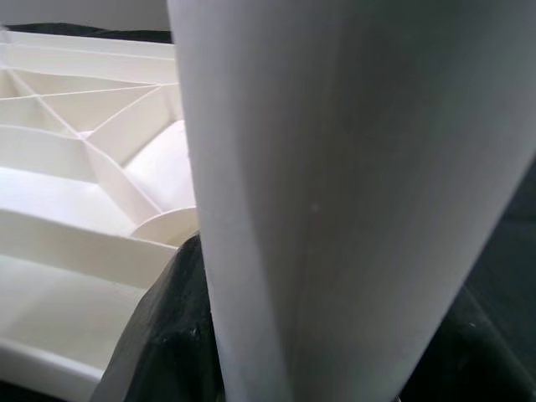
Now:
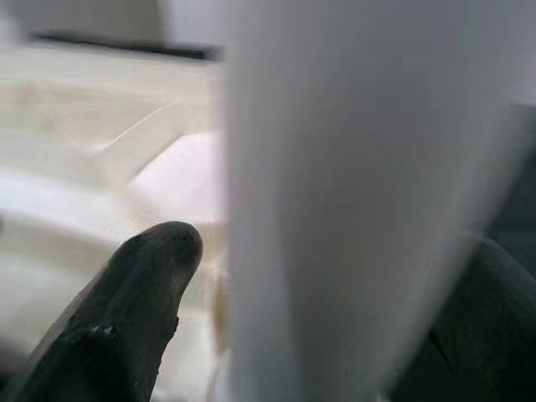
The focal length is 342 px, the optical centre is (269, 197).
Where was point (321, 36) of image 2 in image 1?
out of view
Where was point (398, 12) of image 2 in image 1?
out of view
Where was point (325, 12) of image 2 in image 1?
out of view
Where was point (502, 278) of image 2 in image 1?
on the gripper
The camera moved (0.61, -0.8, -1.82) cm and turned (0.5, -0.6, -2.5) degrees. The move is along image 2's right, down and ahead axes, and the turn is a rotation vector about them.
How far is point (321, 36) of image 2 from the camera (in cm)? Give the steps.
In image 1: out of view, so can't triangulate
Estimated depth ~ 7.5 cm
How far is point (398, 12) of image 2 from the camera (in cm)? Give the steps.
In image 1: out of view, so can't triangulate
Estimated depth ~ 6.8 cm
